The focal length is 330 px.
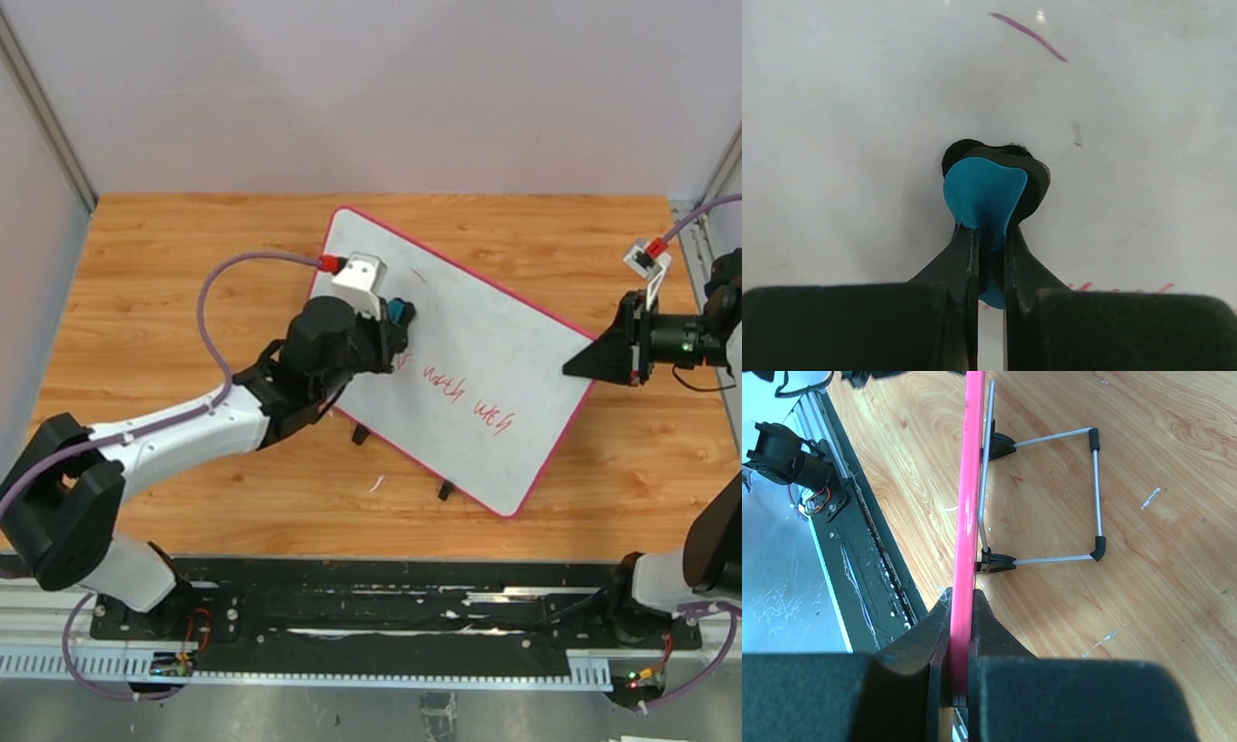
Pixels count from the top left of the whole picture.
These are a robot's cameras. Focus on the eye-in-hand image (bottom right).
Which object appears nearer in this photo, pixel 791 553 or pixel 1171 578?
pixel 1171 578

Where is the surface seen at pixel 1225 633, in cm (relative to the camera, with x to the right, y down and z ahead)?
(19.6, 6.4, 28.1)

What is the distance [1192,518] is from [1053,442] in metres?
0.176

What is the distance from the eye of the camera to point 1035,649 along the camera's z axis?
1.188 feet

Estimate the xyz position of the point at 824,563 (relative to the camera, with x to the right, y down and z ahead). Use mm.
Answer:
(-303, 13, 597)

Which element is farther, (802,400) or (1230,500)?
(802,400)

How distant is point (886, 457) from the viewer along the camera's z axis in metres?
0.572

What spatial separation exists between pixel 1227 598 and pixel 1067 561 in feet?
0.471

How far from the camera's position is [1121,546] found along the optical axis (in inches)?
13.26

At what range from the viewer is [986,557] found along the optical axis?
1.277ft

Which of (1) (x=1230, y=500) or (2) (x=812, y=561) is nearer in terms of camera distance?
(1) (x=1230, y=500)

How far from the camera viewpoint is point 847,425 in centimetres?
65.9

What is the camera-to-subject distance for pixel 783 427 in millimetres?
555

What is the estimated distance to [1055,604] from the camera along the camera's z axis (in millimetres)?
360

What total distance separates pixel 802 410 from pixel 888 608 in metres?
0.604

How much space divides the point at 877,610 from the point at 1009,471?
28.4 centimetres

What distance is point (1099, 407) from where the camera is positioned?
379 millimetres
